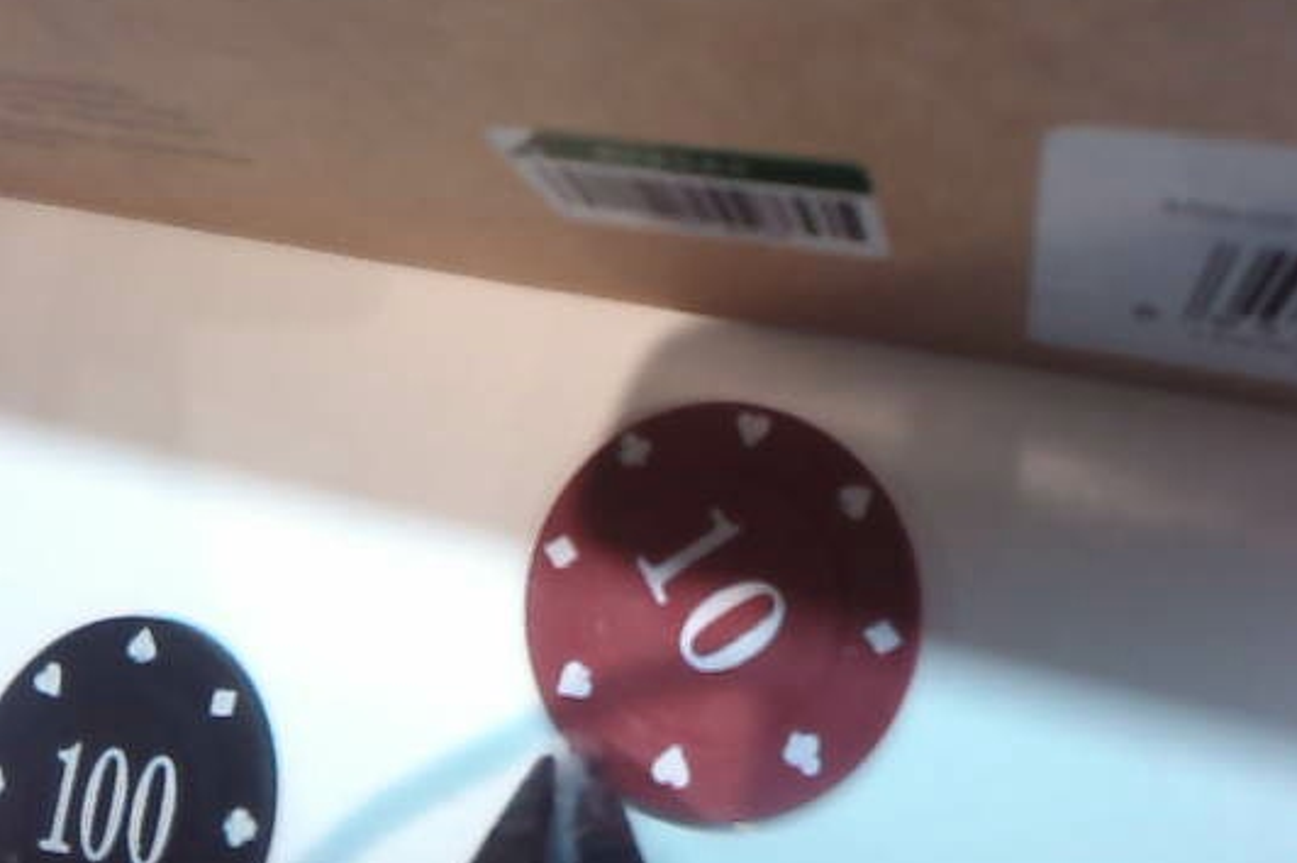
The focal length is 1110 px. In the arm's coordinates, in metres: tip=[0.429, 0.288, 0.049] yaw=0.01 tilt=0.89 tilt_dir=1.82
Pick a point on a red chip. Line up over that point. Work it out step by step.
Red chip: pixel (725, 613)
Going straight down, the gripper lands at: (605, 756)
Gap right in the picture ≈ 0.011 m
Gap up in the picture ≈ 0.013 m
Picture right, in the arm's axes = (cos(yaw), sin(yaw)) = (cos(0.01), sin(0.01)) = (1.000, 0.010)
Picture up, in the arm's axes = (-sin(yaw), cos(yaw)) = (-0.010, 1.000)
Move = gap right × picture right + gap up × picture up = 0.011 × (1.000, 0.010) + 0.013 × (-0.010, 1.000) = (0.011, 0.013) m
Goal = tip + move = (0.429, 0.288) + (0.011, 0.013) = (0.440, 0.301) m
Length of the move = √(0.011² + 0.013²) = 0.017 m
Lined up before the move (within 0.02 m)? 0.017 < 0.02, so yes
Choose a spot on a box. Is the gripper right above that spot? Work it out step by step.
Box: pixel (369, 91)
Going straight down, the gripper lands at: (605, 756)
Gap right in the picture ≈ -0.003 m
Gap up in the picture ≈ 0.045 m
Picture right, in the arm's axes = (cos(yaw), sin(yaw)) = (cos(0.01), sin(0.01)) = (1.000, 0.010)
Picture up, in the arm's axes = (-sin(yaw), cos(yaw)) = (-0.010, 1.000)
Move = gap right × picture right + gap up × picture up = -0.003 × (1.000, 0.010) + 0.045 × (-0.010, 1.000) = (-0.003, 0.045) m
Goal = tip + move = (0.429, 0.288) + (-0.003, 0.045) = (0.426, 0.333) m
Length of the move = √((-0.003)² + 0.045²) = 0.045 m
Lined up (within 0.02 m)? 0.045 ≥ 0.02, so no
